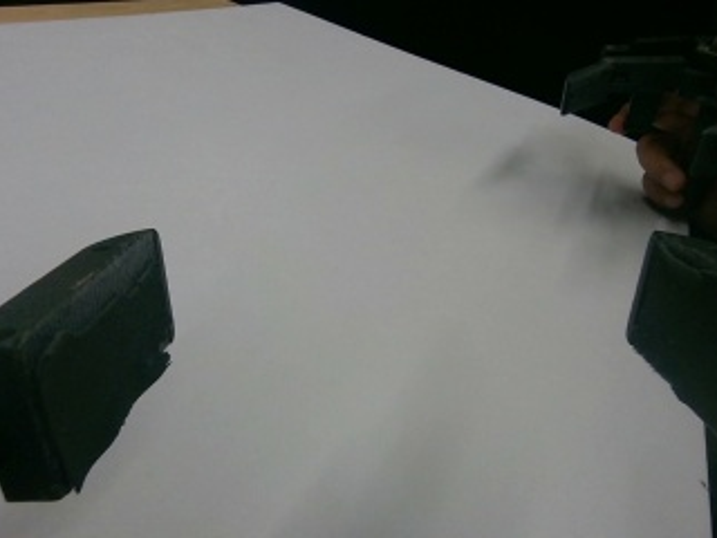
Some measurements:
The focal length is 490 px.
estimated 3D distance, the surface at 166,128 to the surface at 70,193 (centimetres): 8.6
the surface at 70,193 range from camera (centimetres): 22.6
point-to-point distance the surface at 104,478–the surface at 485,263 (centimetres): 19.7
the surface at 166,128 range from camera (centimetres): 29.4
